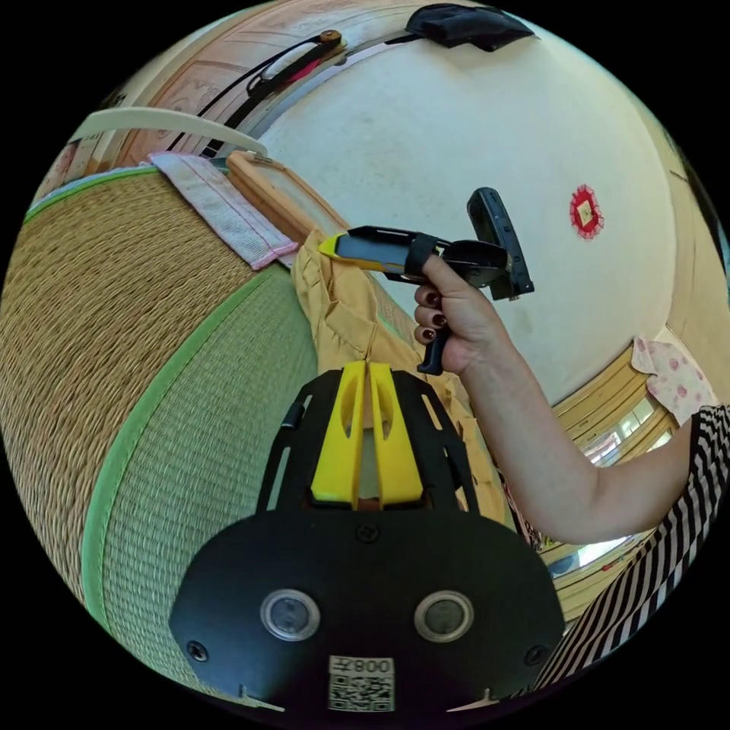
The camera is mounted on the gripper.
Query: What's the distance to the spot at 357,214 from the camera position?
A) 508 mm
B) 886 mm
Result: B)
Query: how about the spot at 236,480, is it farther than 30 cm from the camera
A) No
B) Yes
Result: A)
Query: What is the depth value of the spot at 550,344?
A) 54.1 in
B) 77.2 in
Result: A)
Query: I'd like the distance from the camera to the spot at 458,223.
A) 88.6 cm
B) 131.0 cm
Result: A)
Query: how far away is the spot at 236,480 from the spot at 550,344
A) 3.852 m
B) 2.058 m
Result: B)
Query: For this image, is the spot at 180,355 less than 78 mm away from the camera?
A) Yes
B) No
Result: B)
